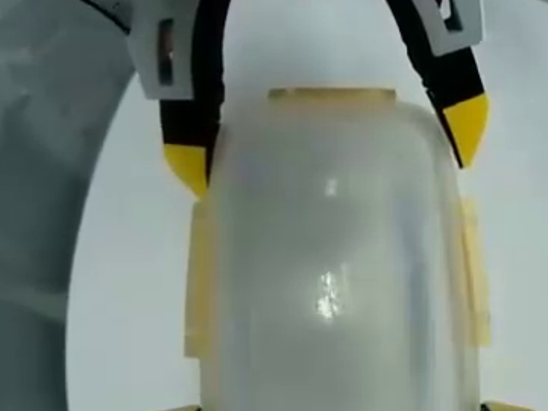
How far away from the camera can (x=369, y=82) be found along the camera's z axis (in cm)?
24.4

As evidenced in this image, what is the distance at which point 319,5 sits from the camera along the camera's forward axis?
0.304m

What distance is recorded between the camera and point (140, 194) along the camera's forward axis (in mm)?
227

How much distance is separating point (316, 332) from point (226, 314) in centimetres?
4.0

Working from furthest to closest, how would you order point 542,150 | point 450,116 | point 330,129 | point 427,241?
1. point 542,150
2. point 330,129
3. point 427,241
4. point 450,116

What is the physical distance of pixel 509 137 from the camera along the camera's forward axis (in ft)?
0.691

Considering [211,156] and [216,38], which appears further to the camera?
[211,156]

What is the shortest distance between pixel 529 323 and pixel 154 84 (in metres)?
0.252

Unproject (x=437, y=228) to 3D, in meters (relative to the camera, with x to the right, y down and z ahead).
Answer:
(0.077, 0.009, 0.137)

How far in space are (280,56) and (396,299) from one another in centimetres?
23.0

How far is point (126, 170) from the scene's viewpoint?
23.8cm

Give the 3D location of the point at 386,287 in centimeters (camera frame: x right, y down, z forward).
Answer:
(4.9, 3.6, 13.1)

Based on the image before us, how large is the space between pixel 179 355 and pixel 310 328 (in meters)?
0.096

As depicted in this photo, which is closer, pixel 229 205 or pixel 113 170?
pixel 229 205

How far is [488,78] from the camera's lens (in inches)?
9.46

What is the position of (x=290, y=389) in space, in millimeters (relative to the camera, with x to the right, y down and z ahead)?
(4, 76, 119)

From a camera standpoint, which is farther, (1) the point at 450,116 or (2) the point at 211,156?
(2) the point at 211,156

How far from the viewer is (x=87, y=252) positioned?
8.46 inches

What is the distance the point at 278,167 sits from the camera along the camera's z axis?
159 millimetres

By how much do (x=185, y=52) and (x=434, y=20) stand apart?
0.091 meters

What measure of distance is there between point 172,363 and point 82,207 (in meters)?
0.146

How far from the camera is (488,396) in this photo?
13.7 centimetres

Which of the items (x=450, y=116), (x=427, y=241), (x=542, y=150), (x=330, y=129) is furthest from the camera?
(x=542, y=150)
